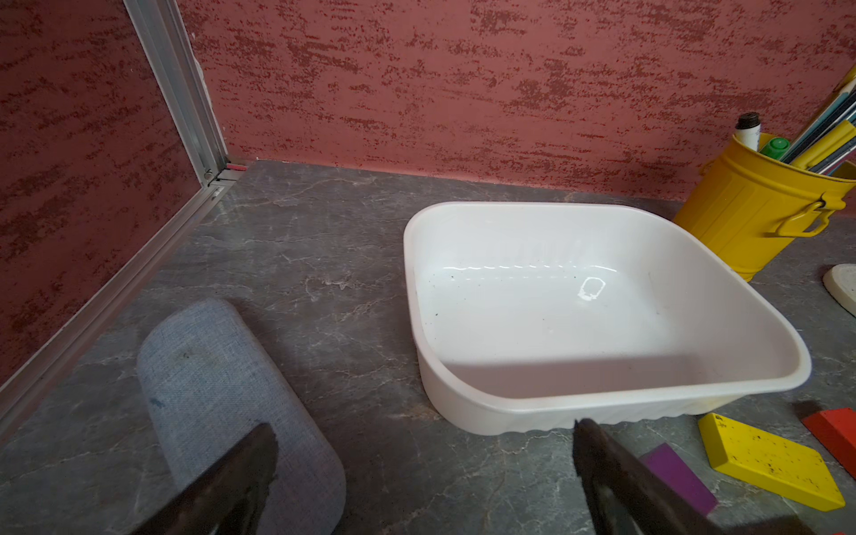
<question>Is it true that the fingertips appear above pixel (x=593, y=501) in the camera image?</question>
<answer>Yes.</answer>
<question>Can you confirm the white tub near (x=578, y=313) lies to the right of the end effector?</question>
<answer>Yes.</answer>
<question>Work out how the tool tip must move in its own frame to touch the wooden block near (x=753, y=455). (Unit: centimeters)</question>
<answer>20.1 cm right, 9.2 cm down, 5.1 cm forward.</answer>
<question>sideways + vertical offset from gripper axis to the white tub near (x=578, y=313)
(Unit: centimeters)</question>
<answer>13.4 cm right, 6.6 cm down.</answer>
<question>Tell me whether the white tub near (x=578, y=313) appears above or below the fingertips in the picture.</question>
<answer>Above.</answer>
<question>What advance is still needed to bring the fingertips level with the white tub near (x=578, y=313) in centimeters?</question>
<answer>Around 15.4 cm.</answer>
